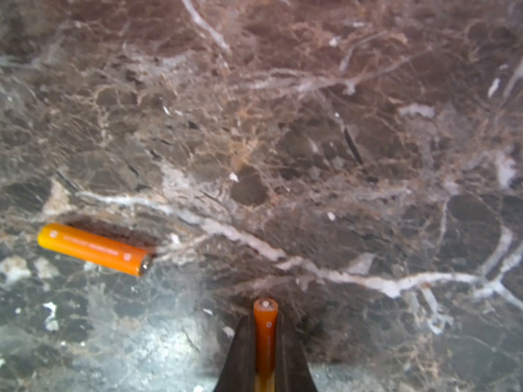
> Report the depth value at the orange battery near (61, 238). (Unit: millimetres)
89 mm.
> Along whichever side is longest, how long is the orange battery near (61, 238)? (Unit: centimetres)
close to 4.5 cm
